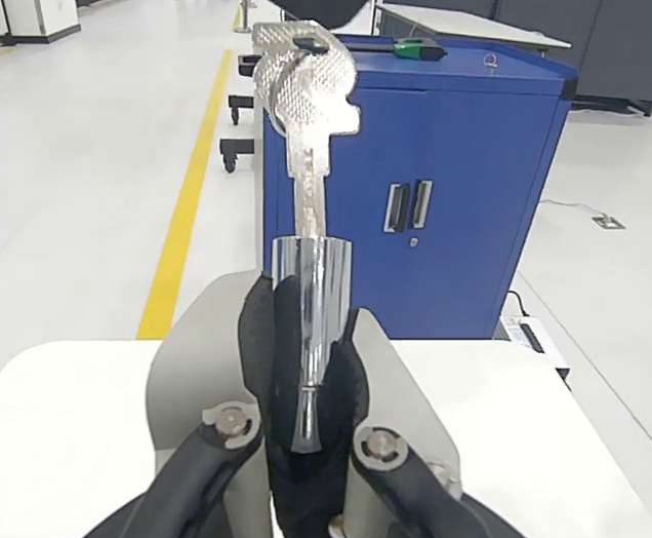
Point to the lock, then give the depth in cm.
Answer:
(315, 323), 12.1 cm

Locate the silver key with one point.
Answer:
(307,97)

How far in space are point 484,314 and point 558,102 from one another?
51.5 cm

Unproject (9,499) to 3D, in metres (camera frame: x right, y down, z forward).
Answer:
(-0.256, 0.185, 0.364)

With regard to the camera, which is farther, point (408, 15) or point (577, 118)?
point (577, 118)

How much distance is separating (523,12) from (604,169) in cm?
165.5

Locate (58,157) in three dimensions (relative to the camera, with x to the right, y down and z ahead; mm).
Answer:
(-1432, -599, 2620)

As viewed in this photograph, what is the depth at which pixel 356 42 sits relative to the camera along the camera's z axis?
46.82 inches

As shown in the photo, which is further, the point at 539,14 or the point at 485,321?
the point at 539,14

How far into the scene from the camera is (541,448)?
45.1 cm

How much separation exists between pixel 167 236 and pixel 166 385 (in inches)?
77.73

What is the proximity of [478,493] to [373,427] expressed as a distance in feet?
1.204

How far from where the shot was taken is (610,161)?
3240 millimetres

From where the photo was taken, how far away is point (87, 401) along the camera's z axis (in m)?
0.459

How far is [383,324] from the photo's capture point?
1246 millimetres

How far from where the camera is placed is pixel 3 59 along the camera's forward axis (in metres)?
4.695

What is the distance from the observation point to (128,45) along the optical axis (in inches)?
210.92

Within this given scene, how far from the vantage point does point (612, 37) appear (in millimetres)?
4134

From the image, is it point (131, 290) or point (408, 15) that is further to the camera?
point (408, 15)
